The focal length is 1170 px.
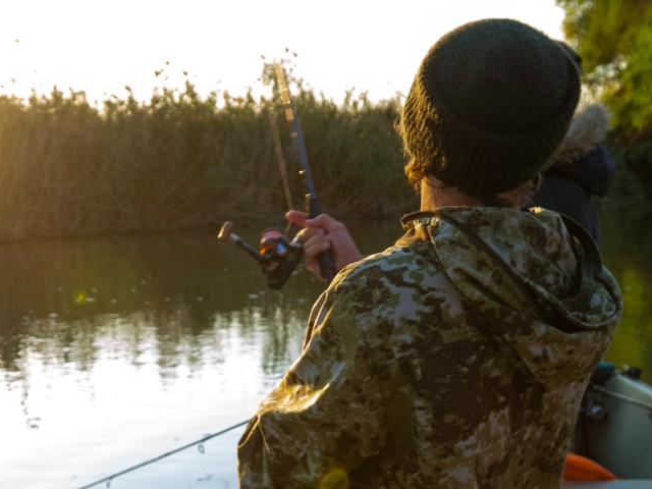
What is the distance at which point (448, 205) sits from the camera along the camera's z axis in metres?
1.49

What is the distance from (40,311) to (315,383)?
8510 mm

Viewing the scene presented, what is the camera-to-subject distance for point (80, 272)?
12.5m

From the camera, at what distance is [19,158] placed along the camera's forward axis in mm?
16621

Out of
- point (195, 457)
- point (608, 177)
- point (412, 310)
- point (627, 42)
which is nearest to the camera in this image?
point (412, 310)

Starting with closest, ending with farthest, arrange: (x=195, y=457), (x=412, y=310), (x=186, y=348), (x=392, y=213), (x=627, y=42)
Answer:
(x=412, y=310)
(x=195, y=457)
(x=186, y=348)
(x=392, y=213)
(x=627, y=42)

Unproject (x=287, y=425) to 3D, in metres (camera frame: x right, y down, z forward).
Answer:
(-0.05, 0.21, 1.36)

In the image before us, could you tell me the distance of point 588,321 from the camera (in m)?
1.42

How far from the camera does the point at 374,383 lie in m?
1.33

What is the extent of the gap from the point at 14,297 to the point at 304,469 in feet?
30.9

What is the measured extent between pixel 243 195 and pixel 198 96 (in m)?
1.77

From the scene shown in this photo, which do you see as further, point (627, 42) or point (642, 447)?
point (627, 42)

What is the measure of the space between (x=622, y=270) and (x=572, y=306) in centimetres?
1147

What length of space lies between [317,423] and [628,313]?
26.9ft

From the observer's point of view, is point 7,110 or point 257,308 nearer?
point 257,308

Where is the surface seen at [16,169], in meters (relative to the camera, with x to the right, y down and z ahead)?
(-4.50, -1.09, 16.68)

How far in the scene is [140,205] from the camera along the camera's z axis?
60.7 feet

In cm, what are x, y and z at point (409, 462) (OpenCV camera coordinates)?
(10, 26, 142)

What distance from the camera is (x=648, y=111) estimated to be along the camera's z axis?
3016cm

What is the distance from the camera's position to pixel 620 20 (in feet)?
107

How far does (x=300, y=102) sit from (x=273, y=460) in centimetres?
1772

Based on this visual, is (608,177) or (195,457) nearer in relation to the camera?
(608,177)

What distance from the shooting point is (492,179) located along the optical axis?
1.44 m
